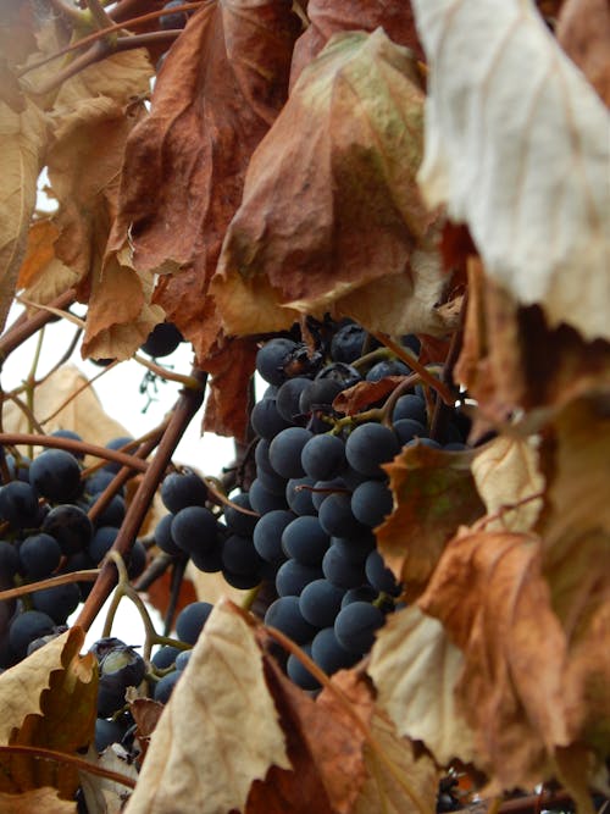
Operator: Range to the spot at pixel (x=316, y=620)? Tell me briefly.
Robot: Close to 67.1 cm.
Operator: Estimate the real-world distance between the grape cluster located at (x=328, y=493) and the spot at pixel (x=316, y=620). Tell me briefly.
Robot: About 4.0 cm.
Operator: How far off is the spot at pixel (x=509, y=509) from whoever took this picture? Answer in a sentence.
Robot: It's about 52.9 cm away.
Operator: Depth check: is the grape stem located at (x=143, y=496) in front of the spot at pixel (x=345, y=121) from the camera's point of view? Write 1 for yes and 0 for no.
Robot: 0
Operator: Determine the distance from the spot at pixel (x=509, y=509) to the grape stem located at (x=143, y=496). Tell me briefly.
Robot: Just about 25.9 cm.
